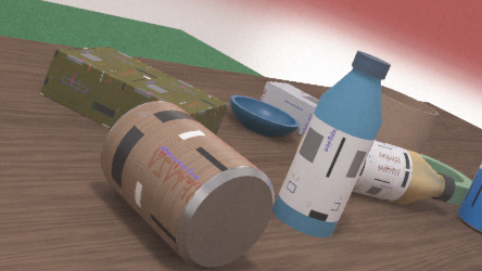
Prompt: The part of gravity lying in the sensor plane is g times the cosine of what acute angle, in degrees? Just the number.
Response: 15

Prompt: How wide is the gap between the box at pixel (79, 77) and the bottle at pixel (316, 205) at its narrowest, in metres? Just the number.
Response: 0.096

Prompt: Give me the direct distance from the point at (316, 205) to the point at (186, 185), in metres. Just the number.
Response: 0.177

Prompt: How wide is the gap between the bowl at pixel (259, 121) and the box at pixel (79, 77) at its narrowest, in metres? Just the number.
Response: 0.094

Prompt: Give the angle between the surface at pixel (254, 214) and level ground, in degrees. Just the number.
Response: 90

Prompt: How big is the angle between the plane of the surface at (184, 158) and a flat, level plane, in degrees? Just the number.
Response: 46

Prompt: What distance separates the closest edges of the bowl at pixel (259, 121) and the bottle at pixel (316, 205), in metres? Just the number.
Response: 0.182

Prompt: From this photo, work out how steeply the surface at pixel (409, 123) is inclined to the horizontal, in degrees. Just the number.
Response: 90

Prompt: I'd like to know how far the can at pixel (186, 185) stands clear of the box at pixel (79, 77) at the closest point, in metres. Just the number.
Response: 0.078

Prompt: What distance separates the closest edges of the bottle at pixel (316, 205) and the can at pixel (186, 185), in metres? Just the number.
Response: 0.091

